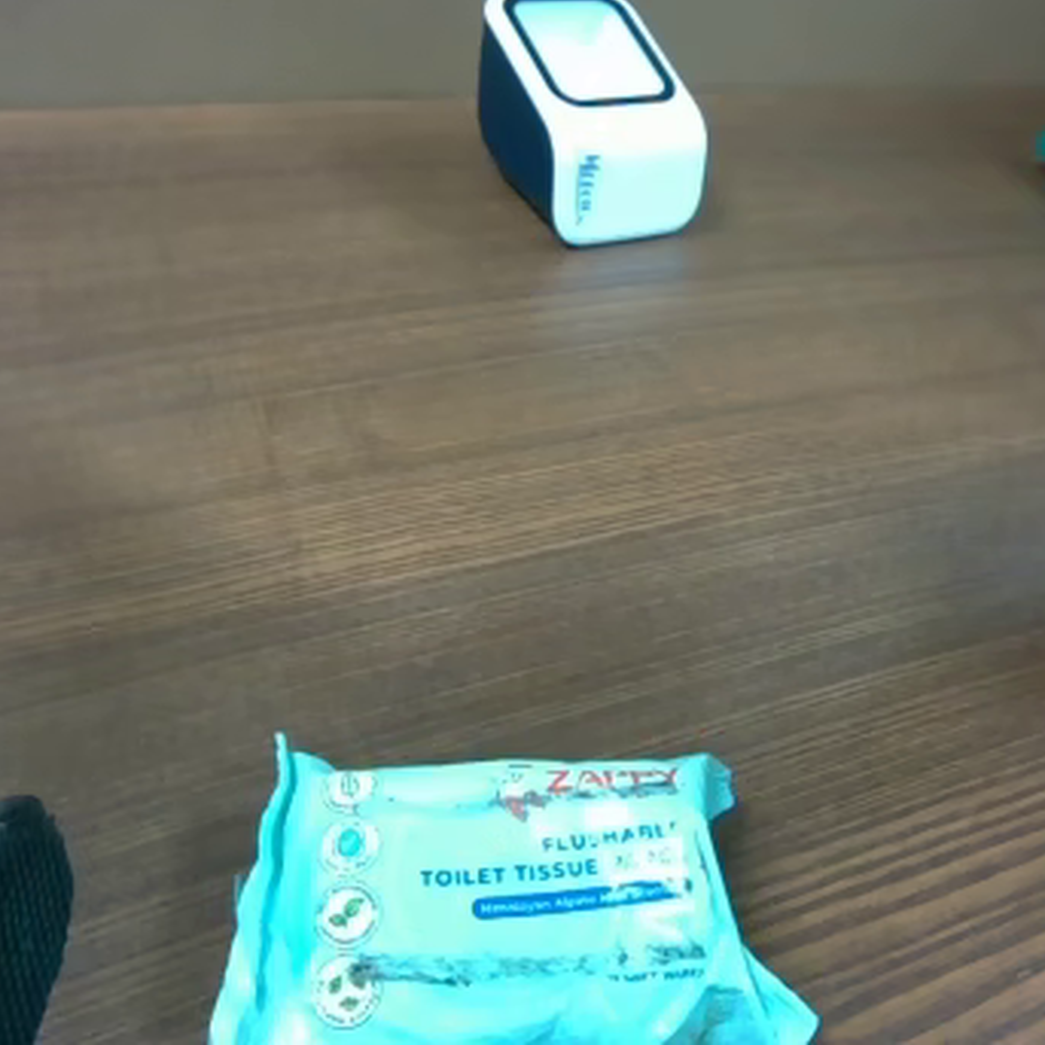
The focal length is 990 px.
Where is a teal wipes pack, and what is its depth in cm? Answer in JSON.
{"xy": [488, 906], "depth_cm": 21.9}
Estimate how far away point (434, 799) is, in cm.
23.2
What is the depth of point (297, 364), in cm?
40.0
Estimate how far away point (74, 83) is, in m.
0.539
